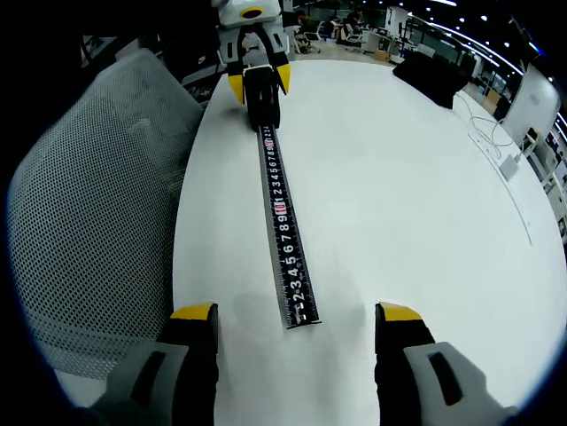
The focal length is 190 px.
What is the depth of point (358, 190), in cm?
19.0
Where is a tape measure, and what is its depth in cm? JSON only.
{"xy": [294, 287], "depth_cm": 13.6}
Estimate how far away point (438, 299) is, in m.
0.13
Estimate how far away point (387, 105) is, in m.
0.29
